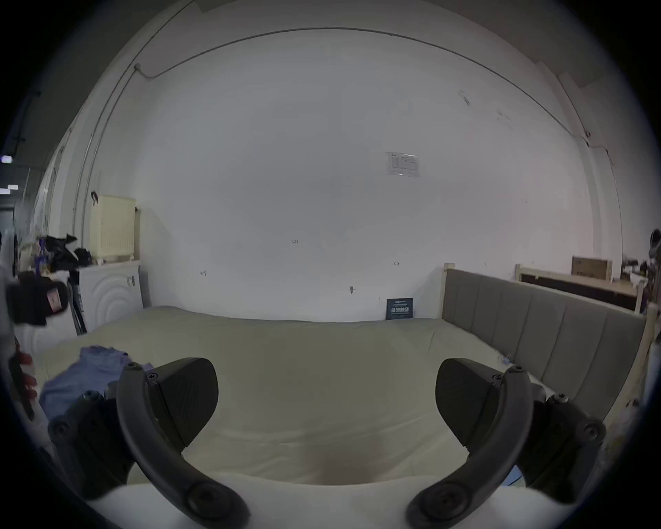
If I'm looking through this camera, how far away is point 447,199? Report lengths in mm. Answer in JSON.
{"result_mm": 1110}
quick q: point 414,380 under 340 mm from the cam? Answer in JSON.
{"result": false}
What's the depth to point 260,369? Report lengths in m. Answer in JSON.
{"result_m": 0.595}
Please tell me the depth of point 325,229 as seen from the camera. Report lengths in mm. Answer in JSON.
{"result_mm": 1123}
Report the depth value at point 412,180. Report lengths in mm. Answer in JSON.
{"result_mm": 1104}
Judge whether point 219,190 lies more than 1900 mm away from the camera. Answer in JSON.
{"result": false}
